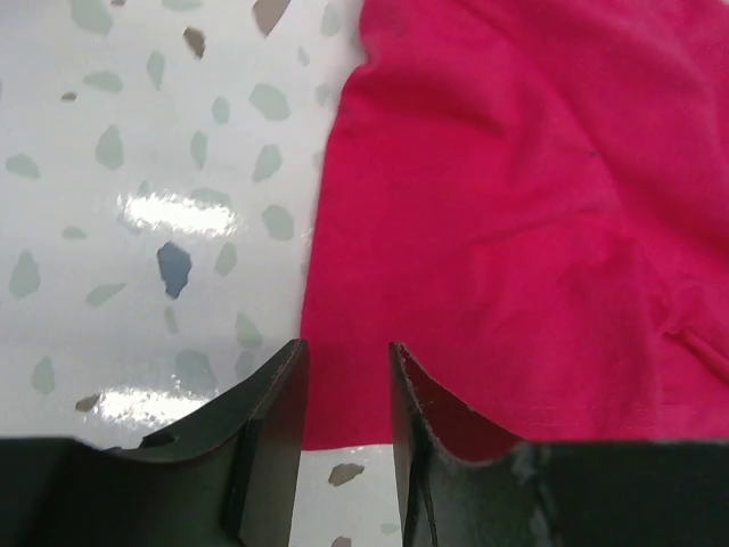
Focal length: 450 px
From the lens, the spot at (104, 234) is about 7 in away.
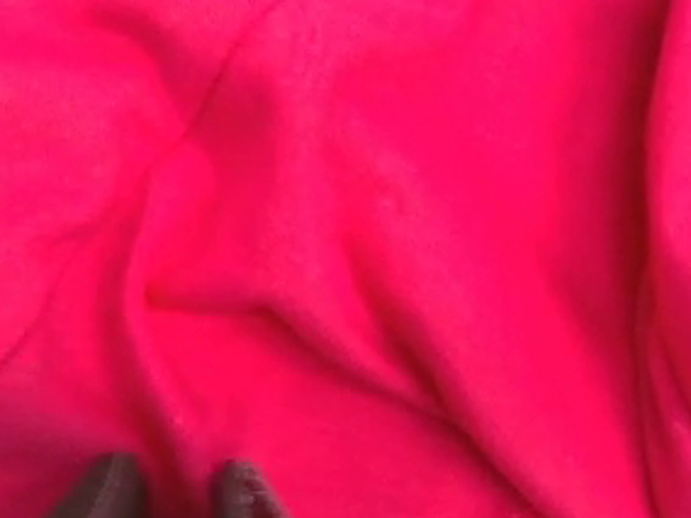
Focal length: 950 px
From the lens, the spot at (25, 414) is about 5 in away.
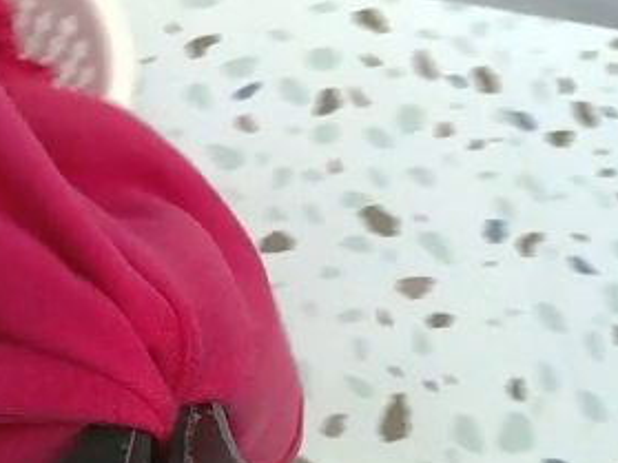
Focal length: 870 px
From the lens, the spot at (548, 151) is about 20 in away.
